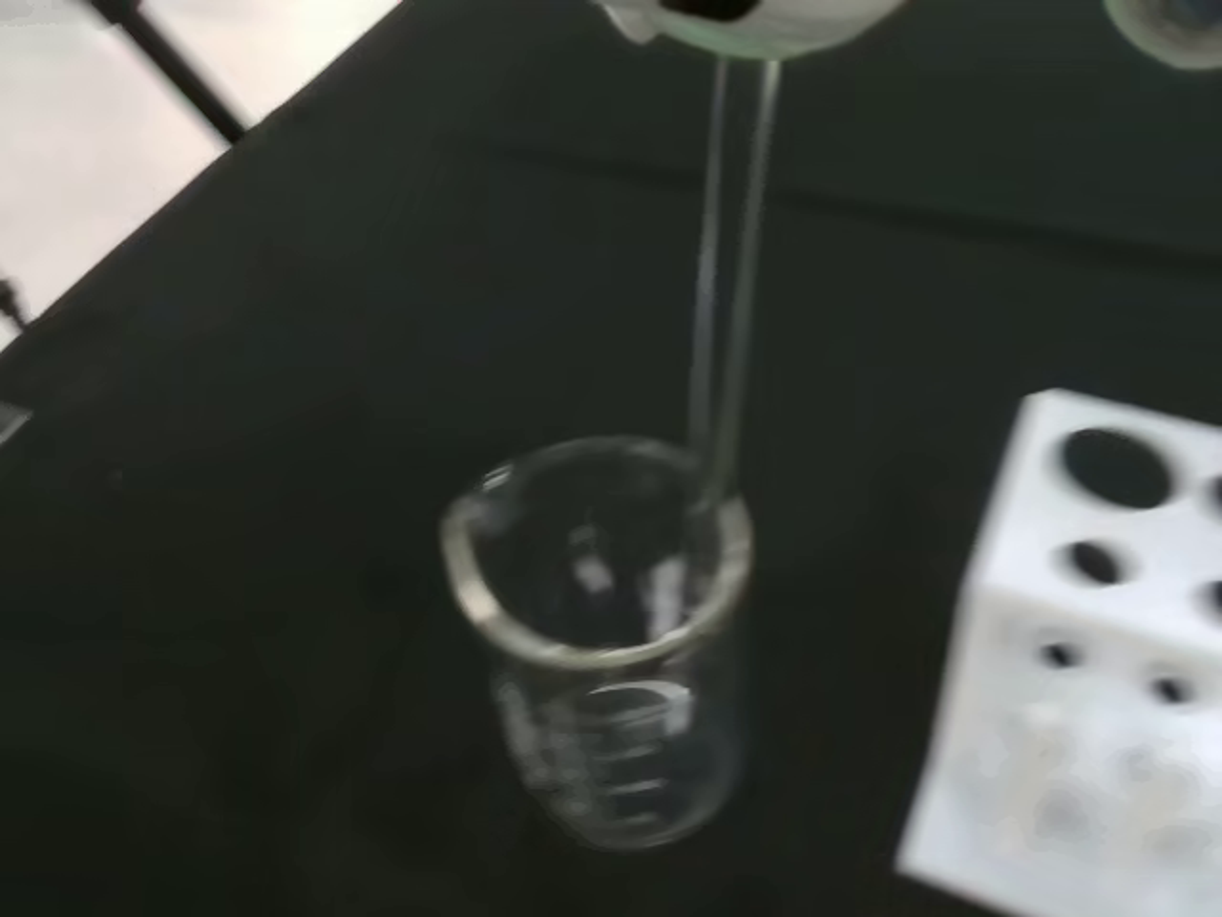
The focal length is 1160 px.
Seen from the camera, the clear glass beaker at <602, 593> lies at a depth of 30.9 cm.
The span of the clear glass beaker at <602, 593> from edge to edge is 6.6 cm.
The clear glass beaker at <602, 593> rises 9.7 cm from the work surface.
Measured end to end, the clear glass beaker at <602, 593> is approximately 11.3 cm.
